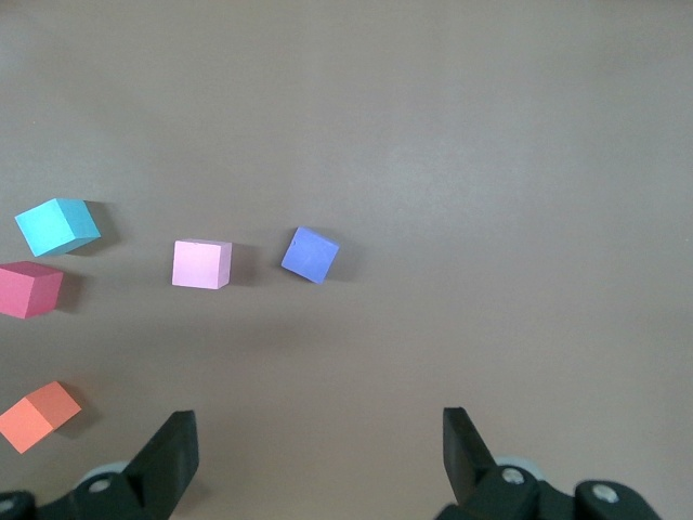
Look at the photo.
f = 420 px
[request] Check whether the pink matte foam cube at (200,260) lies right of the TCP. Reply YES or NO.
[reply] NO
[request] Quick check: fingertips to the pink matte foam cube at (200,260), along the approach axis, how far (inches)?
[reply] 15.7 inches ahead.
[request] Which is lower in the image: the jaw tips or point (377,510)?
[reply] Point (377,510) is lower in the image.
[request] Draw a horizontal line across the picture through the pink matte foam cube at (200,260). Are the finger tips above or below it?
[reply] The finger tips appear below the pink matte foam cube at (200,260) in the picture.
